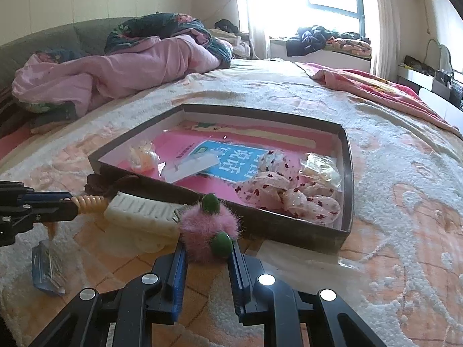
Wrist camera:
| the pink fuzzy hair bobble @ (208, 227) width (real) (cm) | 3.3 |
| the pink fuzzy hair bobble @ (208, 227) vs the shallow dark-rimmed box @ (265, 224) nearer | pink fuzzy hair bobble |
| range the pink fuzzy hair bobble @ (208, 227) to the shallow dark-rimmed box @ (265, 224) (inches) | 2.1 |
